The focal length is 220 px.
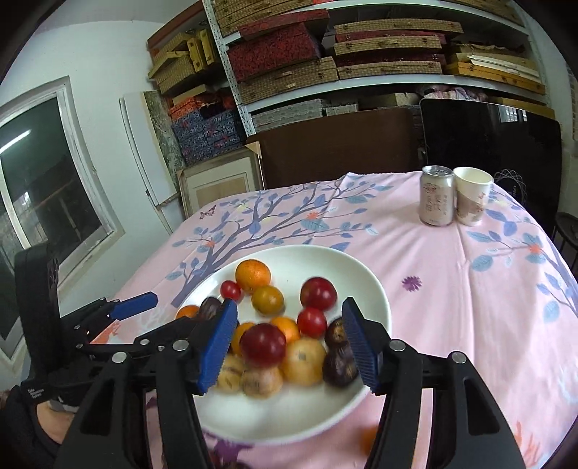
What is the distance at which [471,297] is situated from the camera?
0.191m

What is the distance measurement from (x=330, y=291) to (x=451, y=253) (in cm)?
19.3

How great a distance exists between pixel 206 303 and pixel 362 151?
1034mm

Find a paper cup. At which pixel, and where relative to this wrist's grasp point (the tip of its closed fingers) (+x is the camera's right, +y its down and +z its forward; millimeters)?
[471, 197], offset (279, -112, 124)

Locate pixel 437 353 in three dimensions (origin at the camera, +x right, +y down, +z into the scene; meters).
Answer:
(0.142, 0.104, 0.162)

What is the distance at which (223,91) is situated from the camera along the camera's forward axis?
1.400 m

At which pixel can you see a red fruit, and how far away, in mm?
(262, 343), 163 mm

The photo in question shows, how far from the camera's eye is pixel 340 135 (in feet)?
3.222

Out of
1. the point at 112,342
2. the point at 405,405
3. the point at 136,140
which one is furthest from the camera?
the point at 136,140

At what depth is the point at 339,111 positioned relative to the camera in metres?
0.966

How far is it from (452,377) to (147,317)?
1.331 ft

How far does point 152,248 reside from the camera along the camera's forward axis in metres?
1.263

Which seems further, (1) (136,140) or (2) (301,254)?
(1) (136,140)

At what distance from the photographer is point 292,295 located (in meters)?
0.278

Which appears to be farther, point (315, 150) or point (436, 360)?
point (315, 150)

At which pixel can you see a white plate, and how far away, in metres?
(365, 285), 0.229 metres

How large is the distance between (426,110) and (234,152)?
1020mm

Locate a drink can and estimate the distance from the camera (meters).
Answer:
(437, 197), 0.285 meters

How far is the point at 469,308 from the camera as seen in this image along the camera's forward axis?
181mm

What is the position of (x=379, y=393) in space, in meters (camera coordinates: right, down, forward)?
(0.032, 0.054, 0.063)

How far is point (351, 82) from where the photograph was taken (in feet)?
2.705
